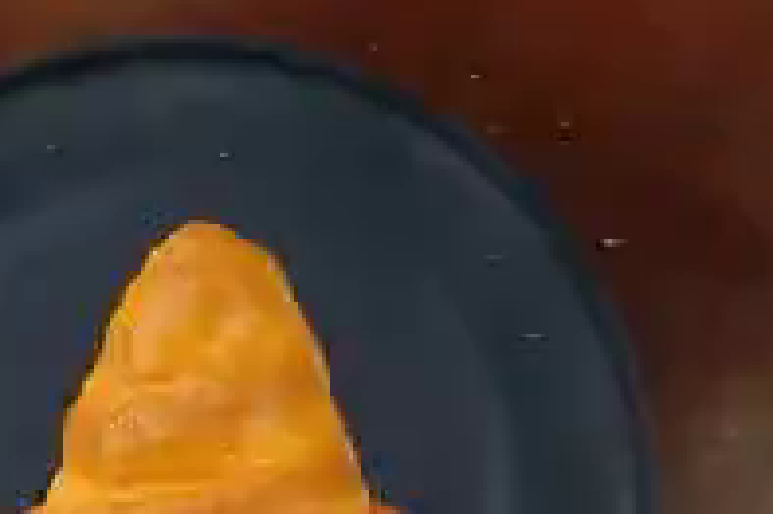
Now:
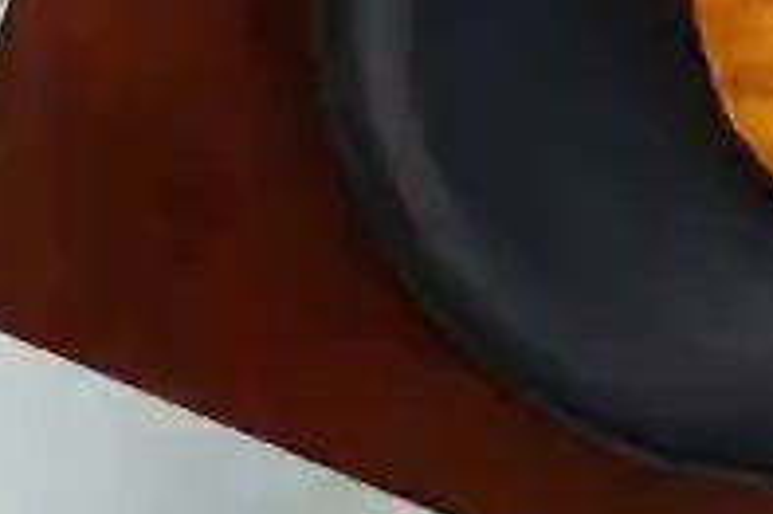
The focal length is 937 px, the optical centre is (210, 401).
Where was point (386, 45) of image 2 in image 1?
out of view
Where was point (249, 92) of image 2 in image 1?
out of view
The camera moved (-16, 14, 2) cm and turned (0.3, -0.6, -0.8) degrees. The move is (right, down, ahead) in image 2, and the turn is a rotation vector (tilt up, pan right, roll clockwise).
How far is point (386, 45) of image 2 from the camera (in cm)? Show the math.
Same point in image 1: out of view, so can't triangulate
Depth ≈ 24.8 cm
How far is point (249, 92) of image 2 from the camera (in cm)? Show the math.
Same point in image 1: out of view, so can't triangulate
Depth ≈ 26.3 cm
